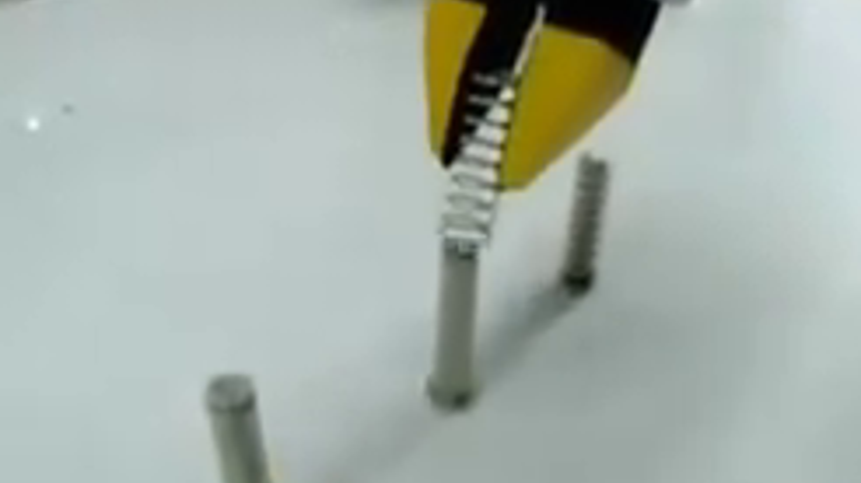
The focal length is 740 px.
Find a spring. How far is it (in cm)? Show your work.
Pixel: (477, 176)
Edge pixels: (464, 250), (492, 74)
Span in the image = √((492 − 464)² + (250 − 74)²) = 178 px
Actual span ≈ 5.2 cm
Depth = focal length × actual span ÷ span in the image = 740 × 5.2 ÷ 178 = 21.6 cm
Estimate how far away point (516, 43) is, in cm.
21.0
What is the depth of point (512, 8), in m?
0.207
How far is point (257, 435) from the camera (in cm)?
15.1
